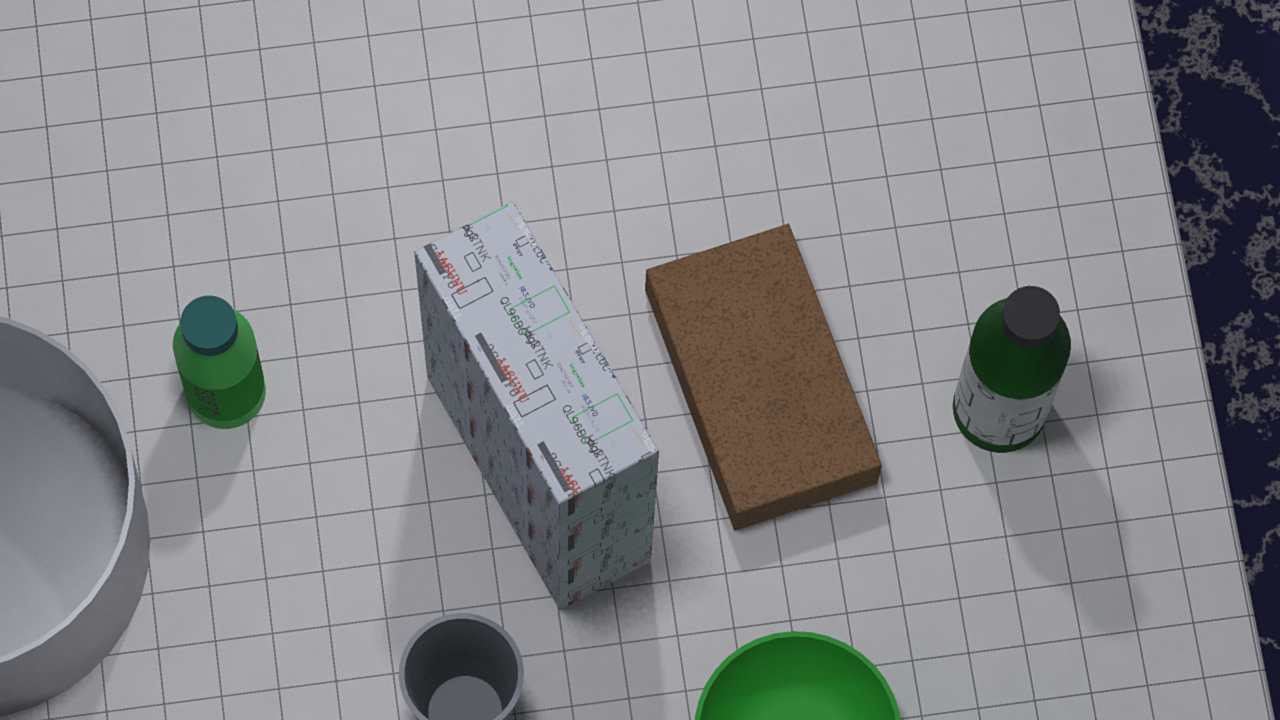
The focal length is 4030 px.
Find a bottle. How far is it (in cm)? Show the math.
Pixel: (219, 363)
Edges: (179, 371), (258, 352)
Apparent size = sqrt((258 - 179)**2 + (371 - 352)**2) = 81 px
Actual size ~ 4.4 cm
Distance from the camera = focal length * actual size / apparent size = 4030 * 4.4 / 81 = 218.9 cm
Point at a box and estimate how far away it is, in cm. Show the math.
Pixel: (762, 376)
Edges: (715, 247), (810, 505)
Apparent size = sqrt((810 - 715)**2 + (505 - 247)**2) = 275 px
Actual size ~ 15.5 cm
Distance from the camera = focal length * actual size / apparent size = 4030 * 15.5 / 275 = 227.1 cm
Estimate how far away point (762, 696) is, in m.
2.208
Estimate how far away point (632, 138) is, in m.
2.316
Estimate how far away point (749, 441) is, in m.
2.222
